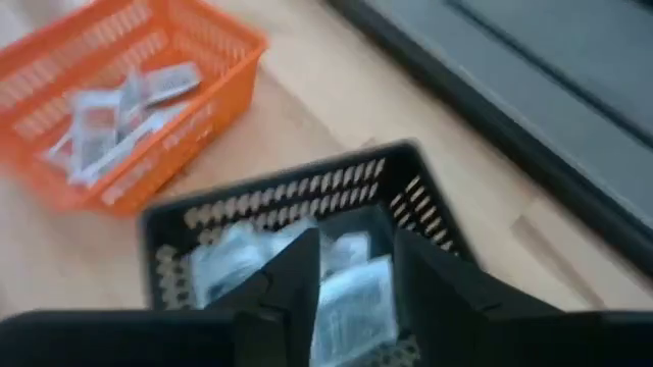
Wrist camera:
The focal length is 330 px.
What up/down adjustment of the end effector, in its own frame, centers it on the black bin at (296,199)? 2.2 cm down
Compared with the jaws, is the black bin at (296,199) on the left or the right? left
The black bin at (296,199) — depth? 19.9 cm
